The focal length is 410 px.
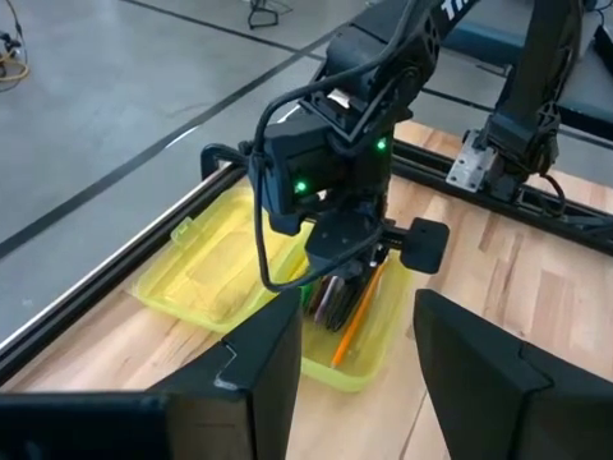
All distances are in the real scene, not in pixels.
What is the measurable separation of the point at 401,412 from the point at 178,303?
0.881 ft

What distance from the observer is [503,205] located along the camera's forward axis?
615mm

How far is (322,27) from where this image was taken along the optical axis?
346.0cm

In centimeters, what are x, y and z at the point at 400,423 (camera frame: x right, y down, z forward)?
(9.1, 18.6, 39.1)

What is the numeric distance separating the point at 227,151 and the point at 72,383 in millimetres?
374

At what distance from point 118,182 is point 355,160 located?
5.989 ft

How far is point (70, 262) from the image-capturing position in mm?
1578

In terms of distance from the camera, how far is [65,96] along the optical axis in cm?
242.5

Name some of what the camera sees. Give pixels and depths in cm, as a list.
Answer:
- black frame rail (574, 224): 58.1 cm

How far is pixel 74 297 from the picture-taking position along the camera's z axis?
0.454 metres

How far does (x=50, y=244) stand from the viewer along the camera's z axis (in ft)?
5.364

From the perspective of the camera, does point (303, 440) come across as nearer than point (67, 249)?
Yes

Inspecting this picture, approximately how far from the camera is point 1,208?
1756mm

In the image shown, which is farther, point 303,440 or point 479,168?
point 479,168

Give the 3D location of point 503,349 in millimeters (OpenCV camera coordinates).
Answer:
(34, 21, 70)

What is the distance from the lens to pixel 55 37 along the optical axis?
9.705ft

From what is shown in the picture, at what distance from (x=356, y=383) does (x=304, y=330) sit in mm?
84
